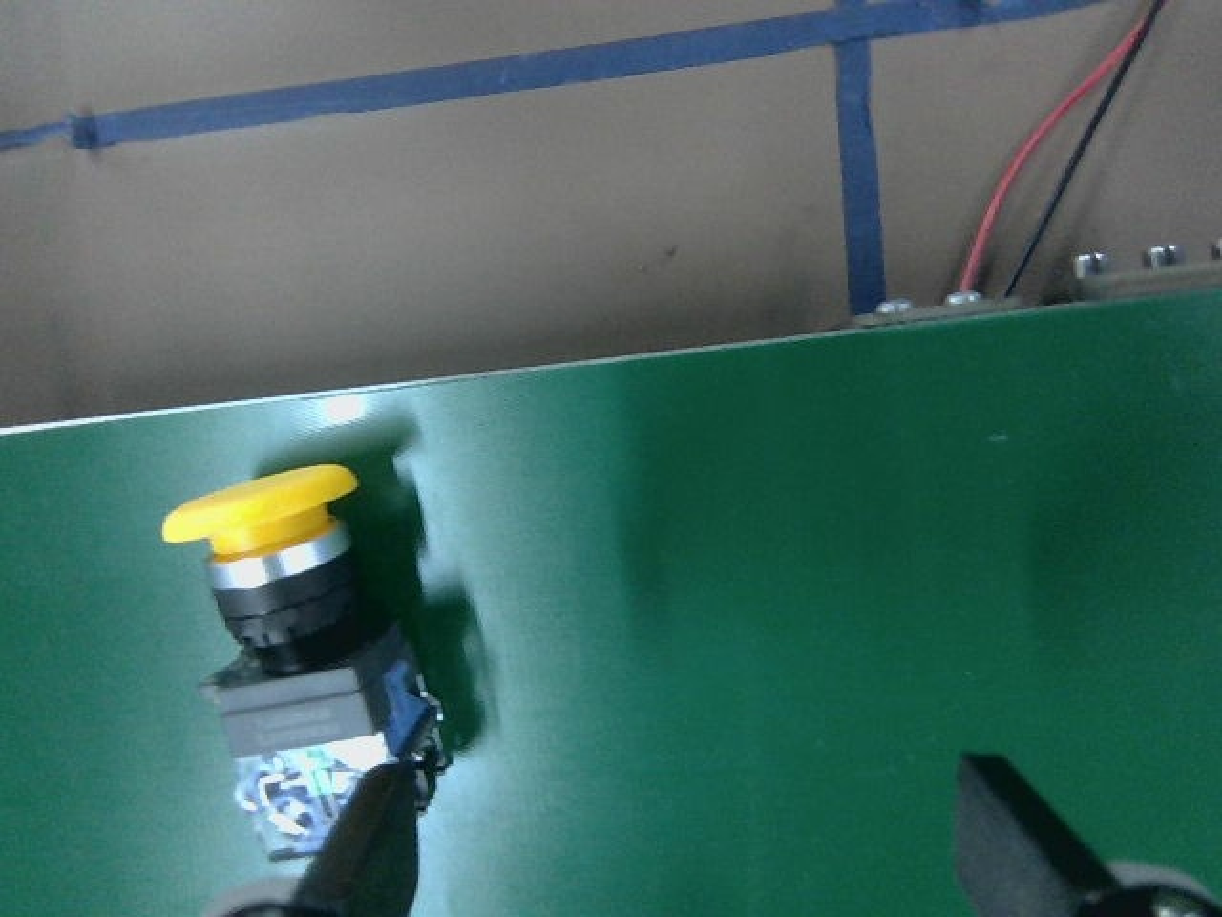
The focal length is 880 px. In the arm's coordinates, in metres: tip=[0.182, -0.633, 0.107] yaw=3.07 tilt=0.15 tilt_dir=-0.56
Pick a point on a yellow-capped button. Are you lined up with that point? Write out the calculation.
Yellow-capped button: at (270, 514)
Spot straight below the gripper: (692, 715)
Gap right in the picture: about -0.085 m
Gap up in the picture: about 0.048 m
Picture right, in the arm's axes = (cos(yaw), sin(yaw)) = (cos(3.07), sin(3.07)) = (-0.997, 0.072)
Picture up, in the arm's axes = (-sin(yaw), cos(yaw)) = (-0.072, -0.997)
Move = gap right * picture right + gap up * picture up = -0.085 * (-0.997, 0.072) + 0.048 * (-0.072, -0.997) = (0.081, -0.054) m
New position = tip + move = (0.182, -0.633) + (0.081, -0.054) = (0.263, -0.687) m
Length of the move = sqrt(0.081^2 + (-0.054)^2) = 0.097 m
Lined up (within 0.02 m)? 0.097 >= 0.02, so no
